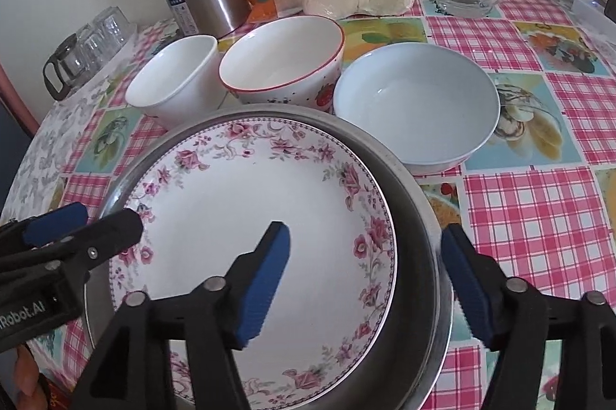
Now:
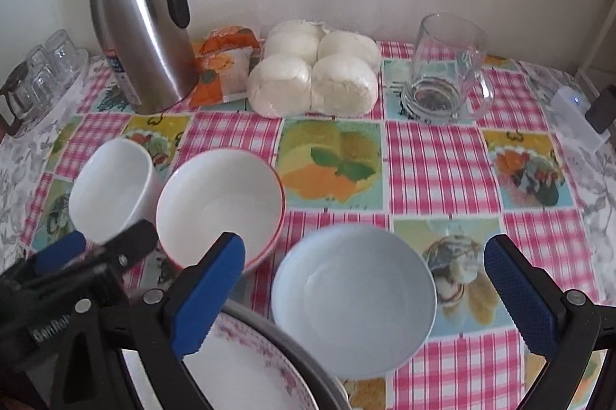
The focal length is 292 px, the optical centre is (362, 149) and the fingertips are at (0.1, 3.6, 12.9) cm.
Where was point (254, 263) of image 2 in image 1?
[318, 74]
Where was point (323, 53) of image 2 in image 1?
out of view
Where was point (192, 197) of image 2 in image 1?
[260, 58]
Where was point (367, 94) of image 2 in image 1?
out of view
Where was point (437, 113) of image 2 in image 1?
[469, 5]
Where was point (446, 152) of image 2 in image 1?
[483, 32]
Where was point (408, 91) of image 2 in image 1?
out of view
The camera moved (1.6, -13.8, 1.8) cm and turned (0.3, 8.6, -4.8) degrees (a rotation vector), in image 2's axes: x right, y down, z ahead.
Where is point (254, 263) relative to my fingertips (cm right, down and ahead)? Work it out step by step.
In image 1: (318, 74)
Lens distortion: too large to triangulate
Depth by eye ≈ 18.3 cm
Right of the camera ≈ -7.5 cm
Down from the camera ≈ 8.0 cm
From the fingertips = (right, down, depth) − fingertips = (-7.5, 8.0, 18.3) − (0.1, 3.6, 12.9) = (-7.6, 4.4, 5.4) cm
Is that point where the fingertips would close? no
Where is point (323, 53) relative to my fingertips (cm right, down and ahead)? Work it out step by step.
In image 1: out of view, so can't triangulate
Depth by eye ≈ 32.1 cm
Right of the camera ≈ -4.5 cm
Down from the camera ≈ -11.1 cm
From the fingertips = (right, down, depth) − fingertips = (-4.5, -11.1, 32.1) − (0.1, 3.6, 12.9) = (-4.6, -14.7, 19.2) cm
Is that point where the fingertips would close? no
